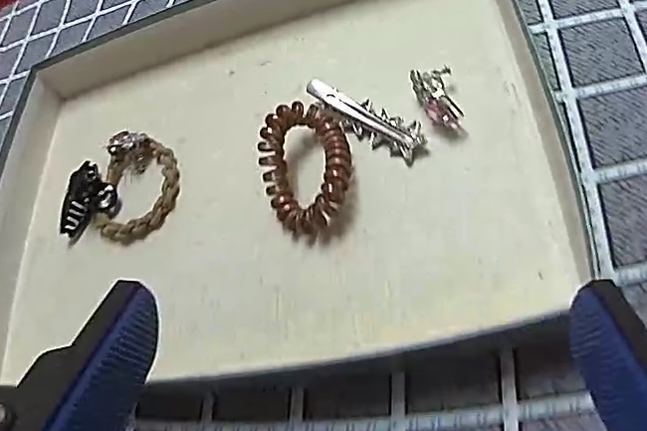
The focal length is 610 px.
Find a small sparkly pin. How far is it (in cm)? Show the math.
Location: (439, 97)
Edges: (428, 70), (449, 136)
Span in pixels = sqrt((449 - 428)^2 + (136 - 70)^2) = 69 px
Physical span ≈ 3.2 cm
Depth = focal length * physical span / span in pixels = 610 * 3.2 / 69 = 28.3 cm
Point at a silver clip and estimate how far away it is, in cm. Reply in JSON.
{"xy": [369, 121], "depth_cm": 27.3}
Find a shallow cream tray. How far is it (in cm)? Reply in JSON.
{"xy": [280, 306], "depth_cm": 23.9}
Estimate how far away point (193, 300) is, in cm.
25.3
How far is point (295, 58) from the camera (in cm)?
32.3
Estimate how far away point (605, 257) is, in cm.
21.0
